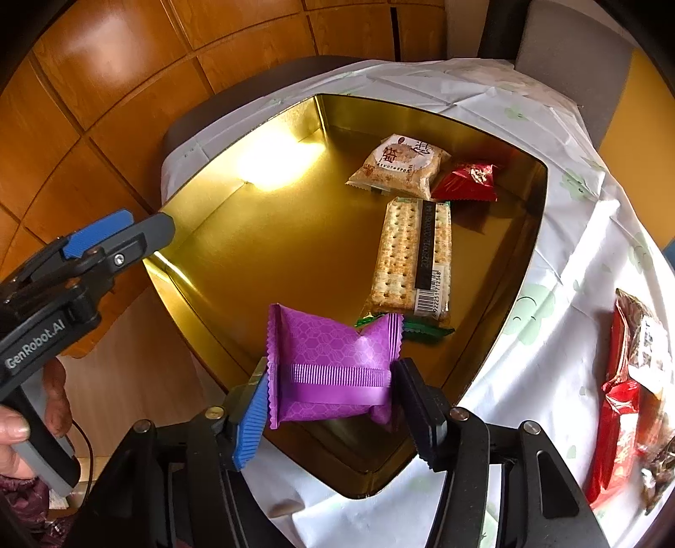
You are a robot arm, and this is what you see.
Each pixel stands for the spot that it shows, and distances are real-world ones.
So how far is point x=144, y=355 from point x=114, y=250?

1.022 metres

How do point x=161, y=291 and point x=144, y=355 compare, which is closer to the camera?

point x=161, y=291

How much distance separates the camera from point x=224, y=333?

0.192 metres

What's the spatial distance between point x=161, y=291 and point x=171, y=116?

0.735 metres

which one is more distant point x=487, y=329 or point x=171, y=116

point x=171, y=116

